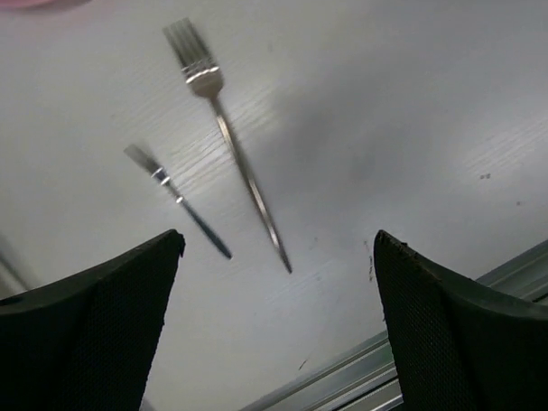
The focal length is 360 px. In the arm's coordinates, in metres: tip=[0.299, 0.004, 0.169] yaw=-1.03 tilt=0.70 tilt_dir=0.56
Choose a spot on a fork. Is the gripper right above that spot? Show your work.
Fork: pixel (199, 67)
Spot straight below the gripper: (285, 184)
Offset right in the image ≈ -0.068 m
Offset up in the image ≈ 0.095 m
Image right, in the arm's axes = (cos(yaw), sin(yaw)) = (cos(-1.03), sin(-1.03)) = (0.515, -0.857)
Image up, in the arm's axes = (-sin(yaw), cos(yaw)) = (0.857, 0.515)
Move = offset right × image right + offset up × image up = -0.068 × (0.515, -0.857) + 0.095 × (0.857, 0.515) = (0.046, 0.107) m
New position = tip + move = (0.299, 0.004) + (0.046, 0.107) = (0.345, 0.111) m
Length of the move = √(0.046² + 0.107²) = 0.116 m
Lined up (within 0.02 m)? 0.116 ≥ 0.02, so no
